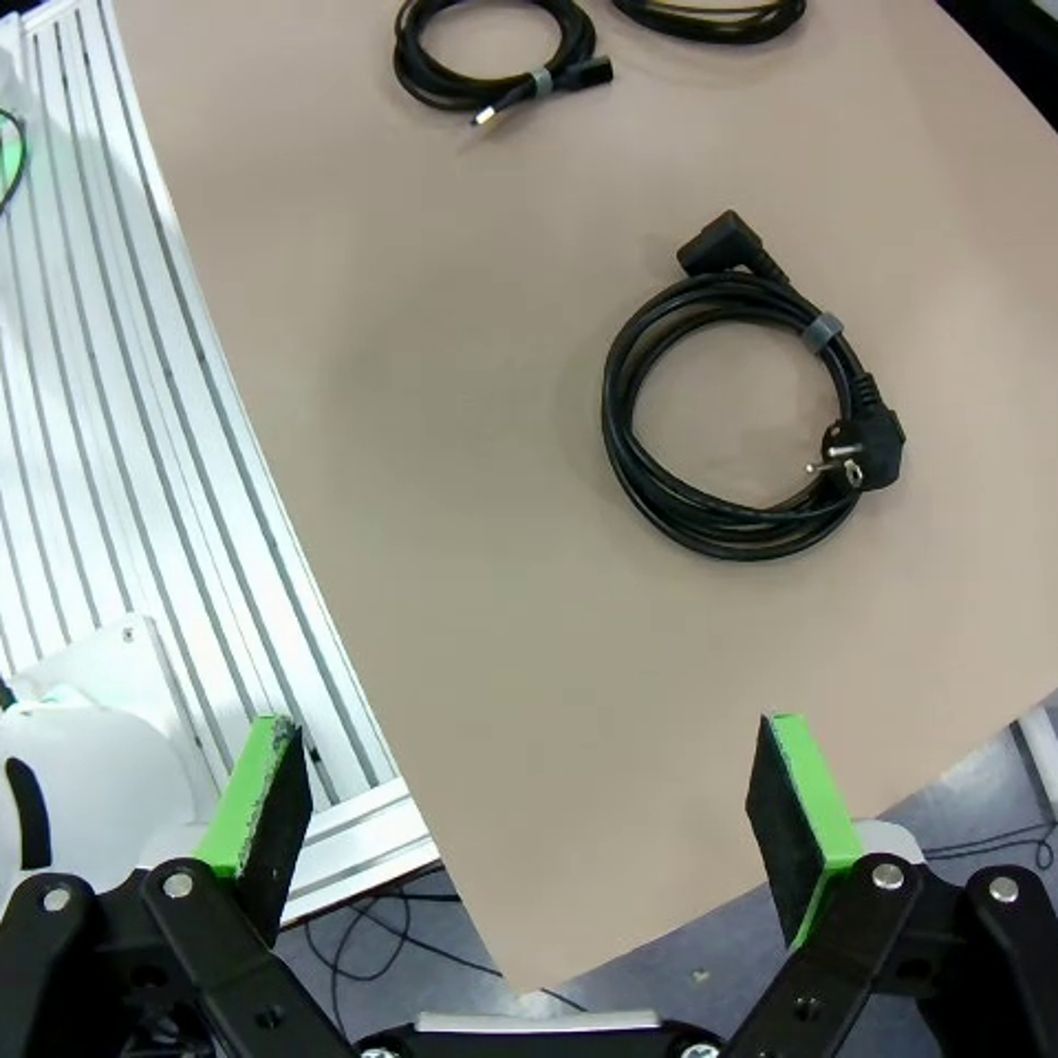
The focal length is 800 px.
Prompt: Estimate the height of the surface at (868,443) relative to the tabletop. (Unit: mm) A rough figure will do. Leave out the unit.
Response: 38

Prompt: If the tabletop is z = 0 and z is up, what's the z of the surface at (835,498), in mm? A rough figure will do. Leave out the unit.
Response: 16

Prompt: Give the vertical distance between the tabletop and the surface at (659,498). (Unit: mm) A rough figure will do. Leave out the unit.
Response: 19

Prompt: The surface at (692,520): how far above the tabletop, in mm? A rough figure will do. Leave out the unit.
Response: 16

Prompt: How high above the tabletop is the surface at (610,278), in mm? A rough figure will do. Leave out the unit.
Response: 0

